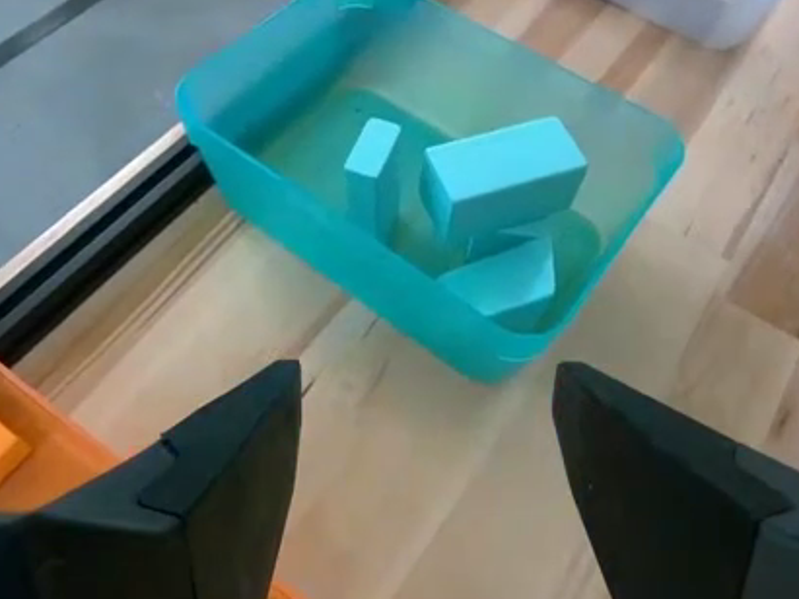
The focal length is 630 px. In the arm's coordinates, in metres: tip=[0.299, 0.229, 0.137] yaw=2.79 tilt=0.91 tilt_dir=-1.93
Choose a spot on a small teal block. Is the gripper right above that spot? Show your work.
Small teal block: pixel (504, 174)
Spot straight below the gripper: (407, 547)
Offset right in the picture: about 0.039 m
Offset up in the picture: about 0.127 m
Picture right, in the arm's axes = (cos(yaw), sin(yaw)) = (cos(2.79), sin(2.79)) = (-0.939, 0.344)
Picture up, in the arm's axes = (-sin(yaw), cos(yaw)) = (-0.344, -0.939)
Move = offset right * picture right + offset up * picture up = 0.039 * (-0.939, 0.344) + 0.127 * (-0.344, -0.939) = (-0.080, -0.106) m
Goal = tip + move = (0.299, 0.229) + (-0.080, -0.106) = (0.219, 0.123) m
Distance to move = sqrt((-0.080)^2 + (-0.106)^2) = 0.133 m
Lined up (within 0.02 m)? 0.133 >= 0.02, so no
